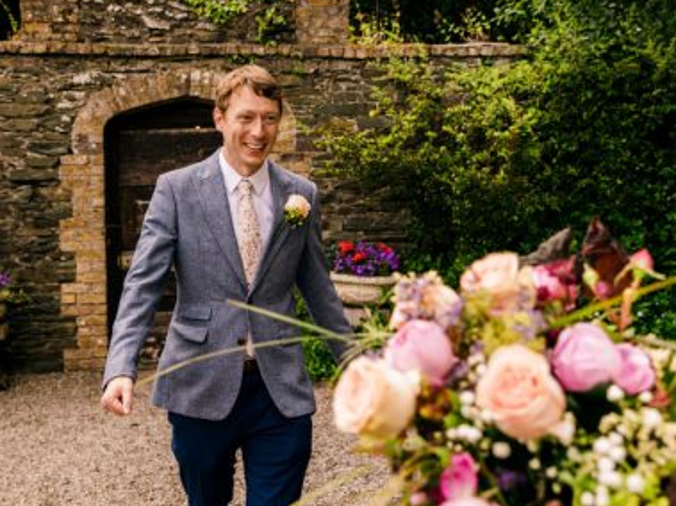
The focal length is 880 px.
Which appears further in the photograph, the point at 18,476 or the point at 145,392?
the point at 145,392

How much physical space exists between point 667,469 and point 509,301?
32 centimetres

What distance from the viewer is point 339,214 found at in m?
8.31

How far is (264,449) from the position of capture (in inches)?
116

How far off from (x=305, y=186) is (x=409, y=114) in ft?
16.2

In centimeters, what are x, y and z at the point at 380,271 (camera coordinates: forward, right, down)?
(795, 38, 17)

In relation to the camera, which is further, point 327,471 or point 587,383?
point 327,471

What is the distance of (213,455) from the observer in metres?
2.91

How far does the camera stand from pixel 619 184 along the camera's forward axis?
26.1 feet

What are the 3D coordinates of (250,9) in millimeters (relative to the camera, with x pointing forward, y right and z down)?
(8071, -806, -2248)

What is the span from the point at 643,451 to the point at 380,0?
39.7ft

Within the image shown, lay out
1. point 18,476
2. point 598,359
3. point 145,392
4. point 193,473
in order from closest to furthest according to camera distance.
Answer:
point 598,359, point 193,473, point 18,476, point 145,392

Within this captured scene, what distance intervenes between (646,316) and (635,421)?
22.6ft

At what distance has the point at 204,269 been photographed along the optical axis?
2909mm

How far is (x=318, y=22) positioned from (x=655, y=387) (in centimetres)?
718

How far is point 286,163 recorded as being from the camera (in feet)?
26.9

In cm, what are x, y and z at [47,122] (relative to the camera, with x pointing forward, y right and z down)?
(775, -260, -117)

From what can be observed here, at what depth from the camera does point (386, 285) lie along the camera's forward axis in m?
7.64

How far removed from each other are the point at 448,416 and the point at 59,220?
7.09m

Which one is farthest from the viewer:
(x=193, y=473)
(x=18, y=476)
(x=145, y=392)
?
(x=145, y=392)

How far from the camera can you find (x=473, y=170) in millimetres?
7601

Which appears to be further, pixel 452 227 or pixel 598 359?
pixel 452 227

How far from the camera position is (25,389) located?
7561 millimetres
